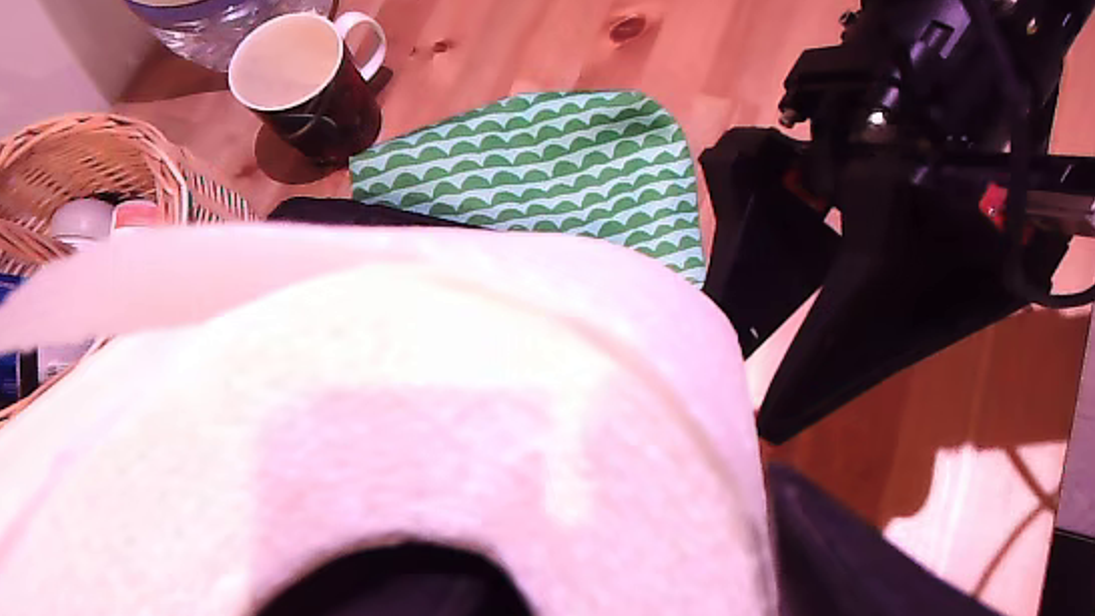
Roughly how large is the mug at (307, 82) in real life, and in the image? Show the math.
Actual span ≈ 9.9 cm
Opposite edges: (307, 13), (307, 157)
Apparent span = 157 - 13 = 144 px
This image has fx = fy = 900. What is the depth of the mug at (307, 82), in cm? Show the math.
Depth = focal length * actual span / apparent span = 900 * 9.9 / 144 = 61.9 cm
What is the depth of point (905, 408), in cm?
52.5
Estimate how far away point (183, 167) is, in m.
0.56
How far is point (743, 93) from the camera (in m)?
0.64
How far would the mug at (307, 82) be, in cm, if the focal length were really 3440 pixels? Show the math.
Depth = focal length * actual span / apparent span = 3440 * 9.9 / 144 = 236.5 cm
